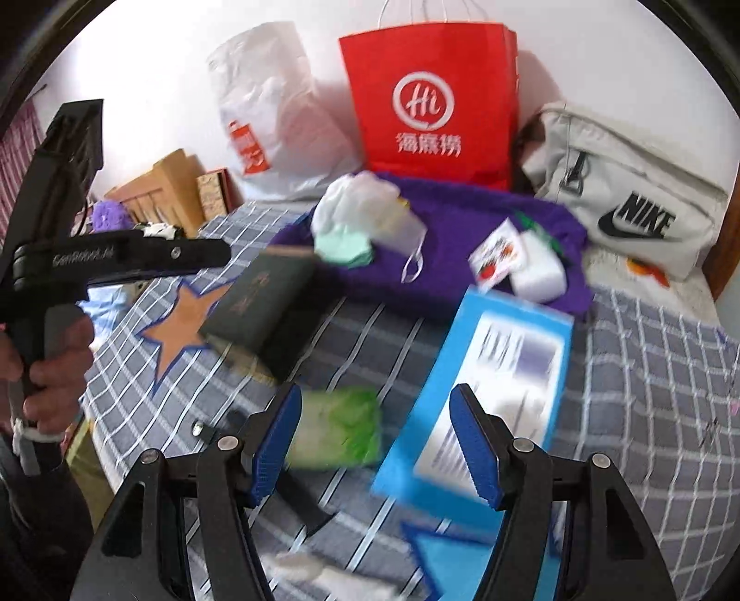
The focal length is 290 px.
**Estimate, in the real 3D scene, the distance from the spot at pixel (x=187, y=337) to the spot at pixel (x=311, y=487). No need to be exact.**
243 mm

**Figure out the depth difference between the spot at pixel (x=594, y=248) and the closer spot at pixel (x=337, y=443)
No need to be exact.**
112 mm

**Check: the spot at pixel (x=187, y=337) nearer than 100 mm to camera?**
no

**Which is nearer to the camera, would you say: the spot at pixel (x=191, y=466) or the spot at pixel (x=295, y=455)?**
the spot at pixel (x=191, y=466)

**Quick one: depth of the spot at pixel (x=567, y=345)? No need to be exact.**
163 mm

**Can you tell how far the spot at pixel (x=311, y=487) is from the camera? No need to be exact.**
182 mm

**How far is it from the spot at pixel (x=567, y=345) over to the spot at pixel (x=295, y=455)? No need to be exact.**
208 mm

**Next, the distance between the spot at pixel (x=594, y=248) and the spot at pixel (x=337, y=443). No need to be exact.**
388 mm

